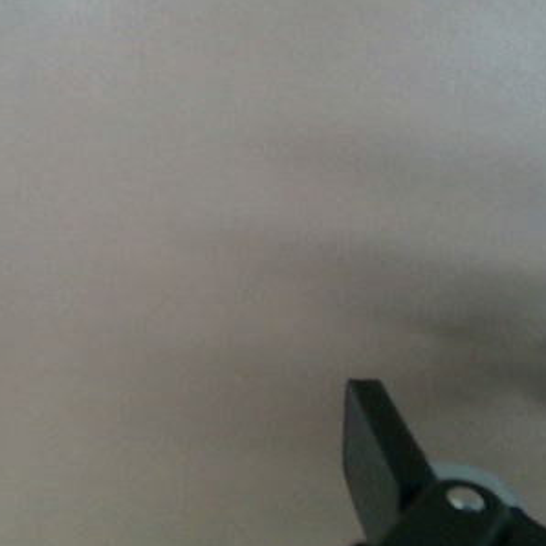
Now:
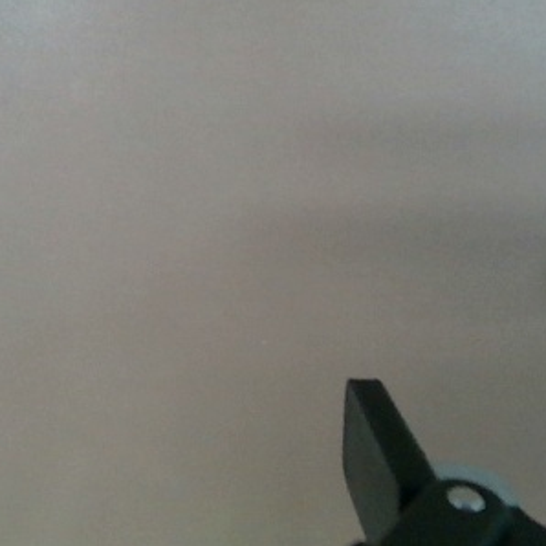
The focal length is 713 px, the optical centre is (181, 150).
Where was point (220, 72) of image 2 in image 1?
[246, 98]
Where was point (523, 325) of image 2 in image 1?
[500, 405]
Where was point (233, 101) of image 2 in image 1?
[254, 130]
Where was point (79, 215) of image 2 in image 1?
[74, 217]
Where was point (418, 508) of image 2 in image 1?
on the gripper
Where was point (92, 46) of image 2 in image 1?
[119, 47]
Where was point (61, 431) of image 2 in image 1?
[15, 432]
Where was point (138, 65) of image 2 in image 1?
[163, 75]
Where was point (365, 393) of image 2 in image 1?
on the gripper
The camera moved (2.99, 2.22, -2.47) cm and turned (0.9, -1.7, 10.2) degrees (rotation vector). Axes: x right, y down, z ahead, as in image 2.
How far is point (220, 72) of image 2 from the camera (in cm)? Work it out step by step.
Match in image 1: (246, 98)
Lens distortion: small
With the camera's turn undone = (246, 98) rotated by (-0.9, 1.7, -10.2) degrees = (258, 96)
Disparity in x = 258 - 220 = 38 px
Pixels from centre = 258 - 181 = 77 px
Depth = (focal length * move right - pixels from centre * move ahead) / disparity = (713 * 2.99 - 77 * (-2.47)) / 38 = (2131.87 - (-190.19)) / 38 = 2322.06 / 38 = 61.1 cm
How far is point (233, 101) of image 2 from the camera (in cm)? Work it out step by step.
Match in image 1: (254, 130)
Lens distortion: small
With the camera's turn undone = (254, 130) rotated by (-0.9, 1.7, -10.2) degrees = (272, 127)
Disparity in x = 272 - 233 = 39 px
Pixels from centre = 272 - 181 = 91 px
Depth = (focal length * move right - pixels from centre * move ahead) / disparity = (713 * 2.99 - 91 * (-2.47)) / 39 = (2131.87 - (-224.77)) / 39 = 2356.64 / 39 = 60.4 cm
